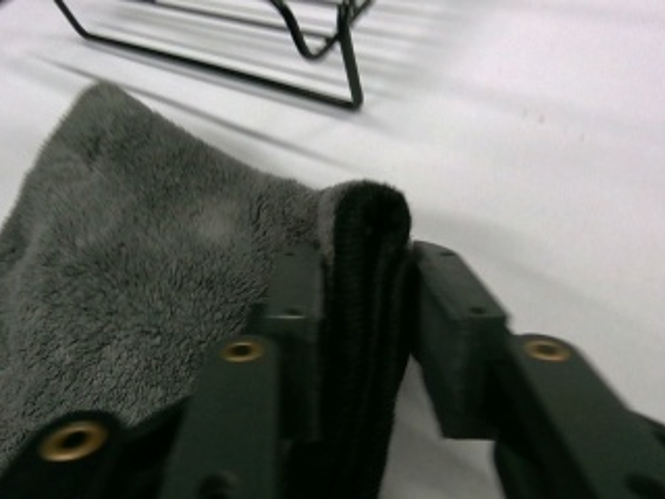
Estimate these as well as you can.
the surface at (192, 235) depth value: 0.14 metres
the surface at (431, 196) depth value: 0.15 metres
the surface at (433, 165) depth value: 0.15 metres
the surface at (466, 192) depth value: 0.15 metres
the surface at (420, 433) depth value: 0.11 metres
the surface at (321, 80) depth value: 0.19 metres
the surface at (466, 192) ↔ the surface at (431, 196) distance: 0.01 metres
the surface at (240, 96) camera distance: 0.20 metres
